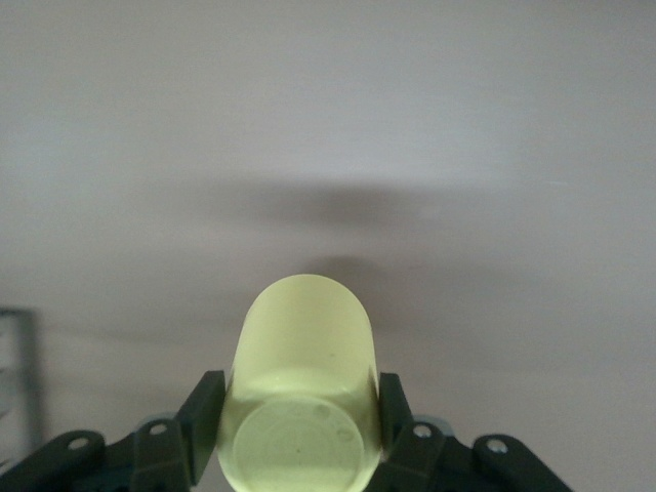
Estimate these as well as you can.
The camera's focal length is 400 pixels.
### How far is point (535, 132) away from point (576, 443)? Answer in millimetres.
248 millimetres

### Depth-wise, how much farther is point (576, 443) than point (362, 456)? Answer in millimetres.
182 millimetres

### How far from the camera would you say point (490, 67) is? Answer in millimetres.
277 millimetres

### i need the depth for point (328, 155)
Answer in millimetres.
296 millimetres

